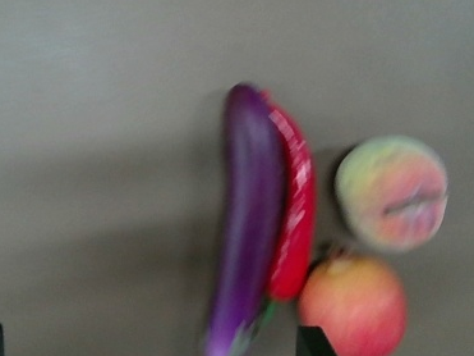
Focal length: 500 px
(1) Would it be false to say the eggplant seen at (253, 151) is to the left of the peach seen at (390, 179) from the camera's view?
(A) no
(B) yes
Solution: A
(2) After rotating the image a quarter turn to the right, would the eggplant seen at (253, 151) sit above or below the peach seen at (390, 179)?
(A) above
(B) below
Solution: A
